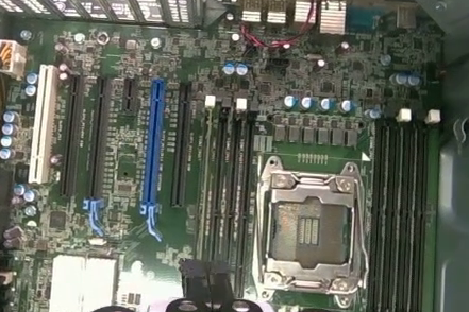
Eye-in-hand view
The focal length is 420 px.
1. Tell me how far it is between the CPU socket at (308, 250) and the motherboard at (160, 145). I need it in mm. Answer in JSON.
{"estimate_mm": 130}
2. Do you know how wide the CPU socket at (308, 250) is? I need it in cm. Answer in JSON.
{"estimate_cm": 7.5}
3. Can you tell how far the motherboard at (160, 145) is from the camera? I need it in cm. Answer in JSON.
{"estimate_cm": 30.6}
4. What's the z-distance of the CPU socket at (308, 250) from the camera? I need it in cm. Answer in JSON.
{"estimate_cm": 29.6}
